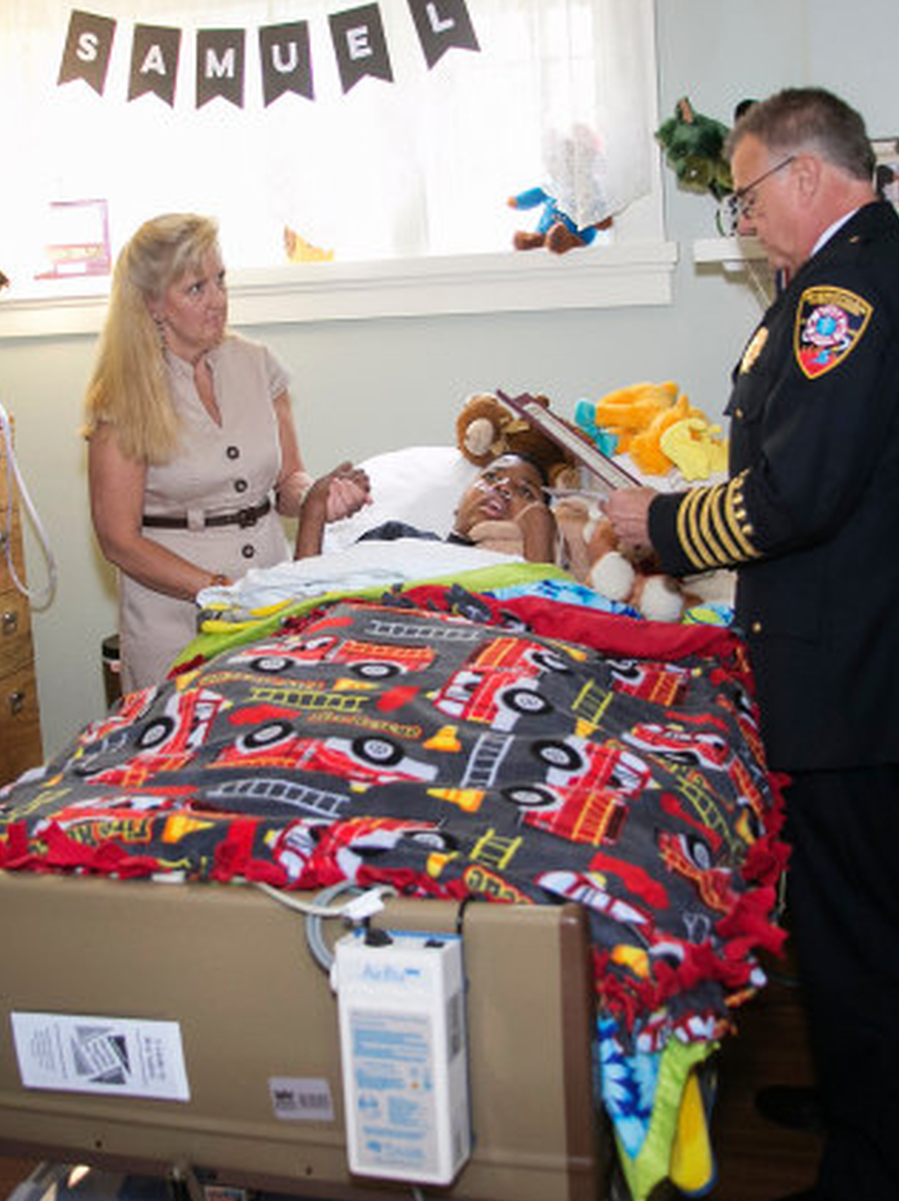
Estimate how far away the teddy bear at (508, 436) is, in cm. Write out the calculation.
Opposite edges: (469, 399), (572, 485)
Real size ~ 29.6 cm
Size in the image = sqrt((572 - 469)**2 + (485 - 399)**2) = 134 px
Focal length ~ 1590 px
Depth = focal length * real size / size in the image = 1590 * 29.6 / 134 = 351.2 cm
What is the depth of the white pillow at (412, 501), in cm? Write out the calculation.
Opposite edges: (324, 550), (478, 468)
Real size ~ 39.0 cm
Size in the image = sqrt((478 - 324)**2 + (550 - 468)**2) = 174 px
Depth = focal length * real size / size in the image = 1590 * 39.0 / 174 = 356.4 cm
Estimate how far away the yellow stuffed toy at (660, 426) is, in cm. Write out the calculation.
Opposite edges: (615, 391), (711, 480)
Real size ~ 28.3 cm
Size in the image = sqrt((711 - 615)**2 + (480 - 391)**2) = 131 px
Depth = focal length * real size / size in the image = 1590 * 28.3 / 131 = 343.5 cm
